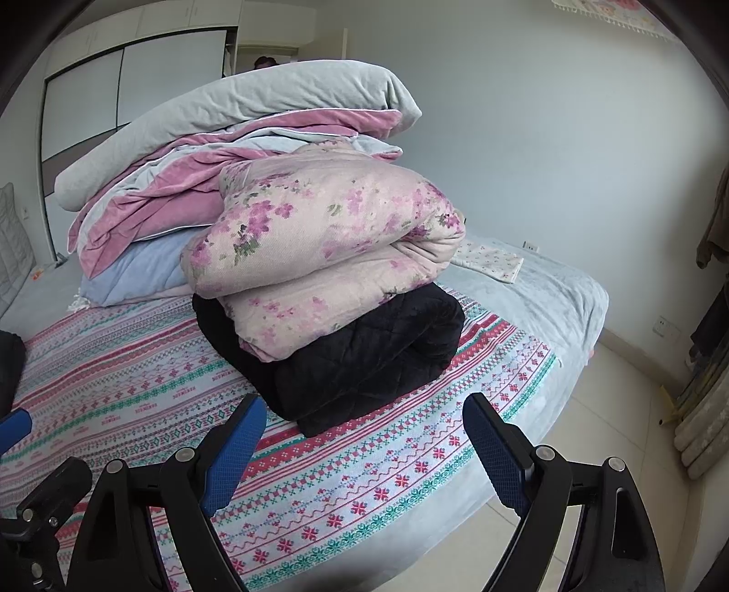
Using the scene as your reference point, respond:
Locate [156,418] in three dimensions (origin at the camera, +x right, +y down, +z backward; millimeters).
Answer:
(-293, 141, -298)

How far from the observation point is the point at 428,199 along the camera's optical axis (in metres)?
0.240

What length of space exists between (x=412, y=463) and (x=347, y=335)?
0.162 m

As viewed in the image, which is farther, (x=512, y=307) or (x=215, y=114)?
(x=512, y=307)

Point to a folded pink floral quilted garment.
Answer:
(328,241)

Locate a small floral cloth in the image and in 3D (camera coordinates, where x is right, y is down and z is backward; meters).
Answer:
(490, 262), at (0.354, -0.159, -0.727)

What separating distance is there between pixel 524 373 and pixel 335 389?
1.040 feet

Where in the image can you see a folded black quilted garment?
(359,355)

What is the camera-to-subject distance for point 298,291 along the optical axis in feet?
0.750

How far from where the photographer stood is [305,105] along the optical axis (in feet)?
1.300

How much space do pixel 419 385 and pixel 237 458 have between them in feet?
0.980

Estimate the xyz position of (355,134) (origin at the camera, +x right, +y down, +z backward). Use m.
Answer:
(-0.017, -0.351, -0.454)

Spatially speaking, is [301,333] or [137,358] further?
[137,358]

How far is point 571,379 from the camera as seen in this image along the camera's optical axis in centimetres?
44.5

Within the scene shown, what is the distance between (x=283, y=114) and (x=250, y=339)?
0.431 metres

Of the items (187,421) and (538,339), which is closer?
(187,421)

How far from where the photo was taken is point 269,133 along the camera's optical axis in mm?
409

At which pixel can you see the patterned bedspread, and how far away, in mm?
(136, 373), 362 mm

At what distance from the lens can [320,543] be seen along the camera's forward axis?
7.98 inches

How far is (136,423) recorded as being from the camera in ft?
0.925

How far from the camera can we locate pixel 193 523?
1.73 inches
